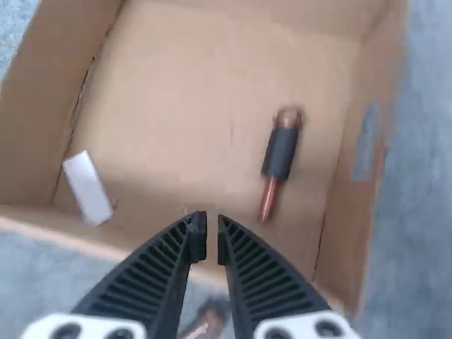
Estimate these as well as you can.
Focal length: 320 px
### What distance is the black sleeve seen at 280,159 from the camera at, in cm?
20.1 cm

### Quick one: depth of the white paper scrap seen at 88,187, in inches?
8.5 in

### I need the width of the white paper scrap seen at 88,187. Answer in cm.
2.0 cm

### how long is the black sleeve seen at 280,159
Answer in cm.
3.3 cm

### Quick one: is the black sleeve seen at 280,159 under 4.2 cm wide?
yes

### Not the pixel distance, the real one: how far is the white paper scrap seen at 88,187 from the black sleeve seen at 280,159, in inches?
5.1 in

